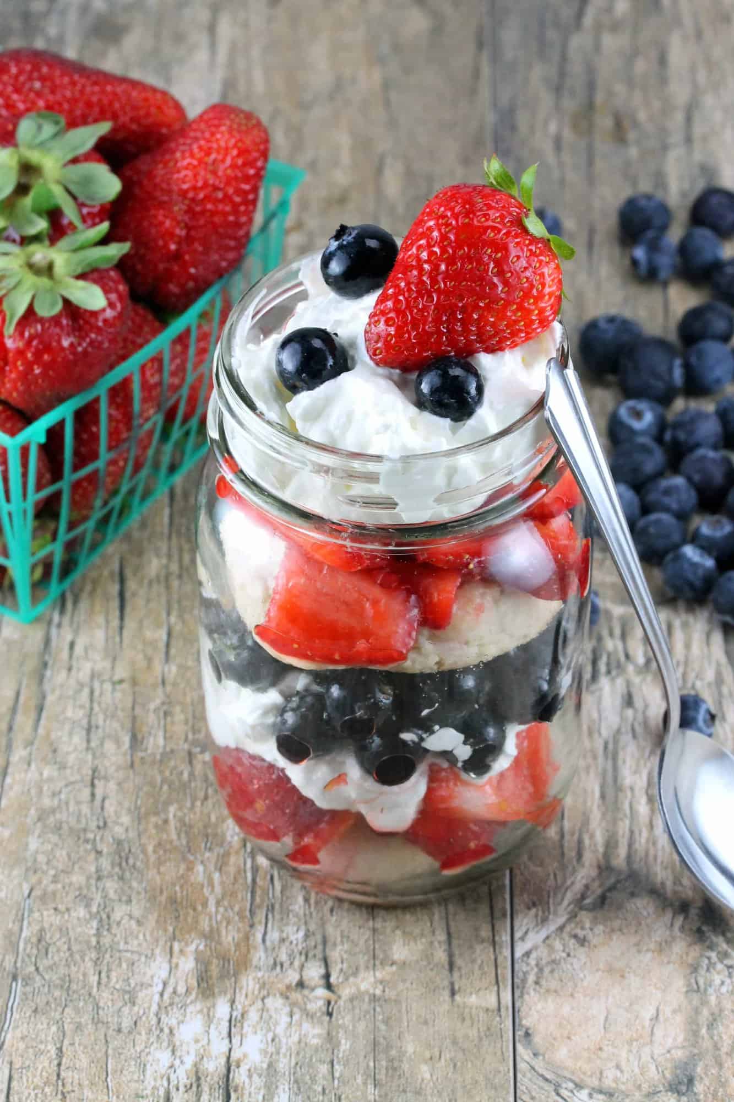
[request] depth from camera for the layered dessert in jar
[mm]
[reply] 394 millimeters
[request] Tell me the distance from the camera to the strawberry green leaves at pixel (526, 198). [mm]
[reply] 395 millimeters
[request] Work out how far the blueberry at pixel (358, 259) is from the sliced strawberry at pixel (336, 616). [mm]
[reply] 73 millimeters
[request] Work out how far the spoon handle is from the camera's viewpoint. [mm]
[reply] 403 millimeters
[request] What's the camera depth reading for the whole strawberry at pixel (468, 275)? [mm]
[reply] 382 millimeters
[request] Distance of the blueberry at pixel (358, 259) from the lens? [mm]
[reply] 399 millimeters
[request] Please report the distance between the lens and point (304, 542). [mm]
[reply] 399 millimeters
